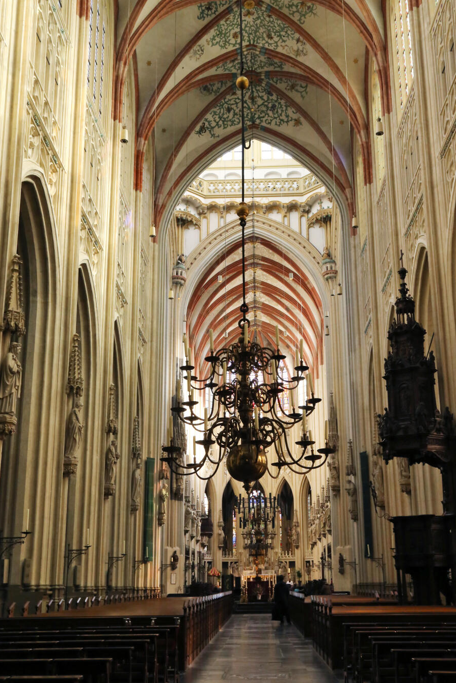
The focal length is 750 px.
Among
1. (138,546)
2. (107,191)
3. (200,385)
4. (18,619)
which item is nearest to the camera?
(18,619)

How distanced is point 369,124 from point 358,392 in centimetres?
890

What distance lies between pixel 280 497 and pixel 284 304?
63.6 feet

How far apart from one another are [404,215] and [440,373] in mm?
5132

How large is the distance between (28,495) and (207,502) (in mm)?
40935

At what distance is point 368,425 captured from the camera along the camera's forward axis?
2404cm

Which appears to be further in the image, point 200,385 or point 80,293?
point 200,385

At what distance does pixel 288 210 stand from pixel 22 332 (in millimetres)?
27363

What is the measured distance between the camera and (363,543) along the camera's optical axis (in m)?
23.7

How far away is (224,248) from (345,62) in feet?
47.5

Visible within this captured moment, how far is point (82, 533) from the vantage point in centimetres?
1571

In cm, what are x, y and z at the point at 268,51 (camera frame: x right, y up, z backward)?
(133, 961, -2460)

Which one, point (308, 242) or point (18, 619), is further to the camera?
point (308, 242)

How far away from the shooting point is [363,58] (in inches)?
909

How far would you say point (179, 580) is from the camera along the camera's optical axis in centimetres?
3103

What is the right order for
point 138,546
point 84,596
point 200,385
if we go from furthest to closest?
point 200,385
point 138,546
point 84,596

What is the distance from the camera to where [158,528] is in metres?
26.4

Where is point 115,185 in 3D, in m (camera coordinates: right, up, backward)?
(-2.90, 4.05, -19.33)

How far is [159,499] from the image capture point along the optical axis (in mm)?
25923

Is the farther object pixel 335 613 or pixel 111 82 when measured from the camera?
pixel 111 82

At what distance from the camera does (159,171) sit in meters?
27.8

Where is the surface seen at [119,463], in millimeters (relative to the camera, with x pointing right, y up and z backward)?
(-2918, -3295, -20164)

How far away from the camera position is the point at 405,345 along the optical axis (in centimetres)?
1362
